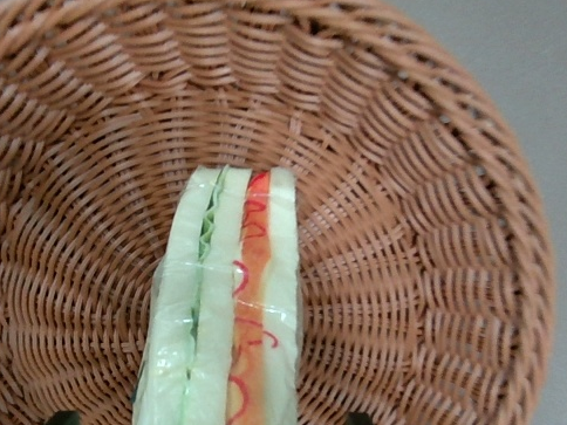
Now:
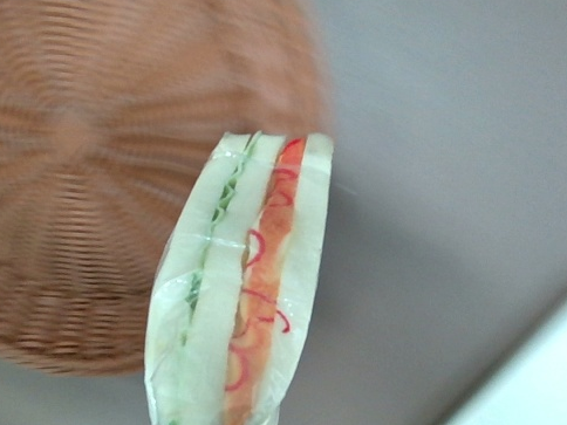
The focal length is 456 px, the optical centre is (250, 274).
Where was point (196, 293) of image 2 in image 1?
moved
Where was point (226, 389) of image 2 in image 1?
moved
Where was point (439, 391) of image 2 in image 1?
out of view
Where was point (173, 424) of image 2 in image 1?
moved
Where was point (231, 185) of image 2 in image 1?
moved
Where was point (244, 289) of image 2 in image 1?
moved
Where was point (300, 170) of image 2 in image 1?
moved
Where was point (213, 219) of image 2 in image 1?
moved
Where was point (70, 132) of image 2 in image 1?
hidden
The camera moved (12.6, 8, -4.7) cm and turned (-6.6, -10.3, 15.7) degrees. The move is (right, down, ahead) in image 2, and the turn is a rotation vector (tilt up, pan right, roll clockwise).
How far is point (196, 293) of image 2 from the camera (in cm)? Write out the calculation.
Same point in image 1: it moved, so can't triangulate
Depth ≈ 12.8 cm
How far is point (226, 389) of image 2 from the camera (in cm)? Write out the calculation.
Same point in image 1: it moved, so can't triangulate
Depth ≈ 12.0 cm
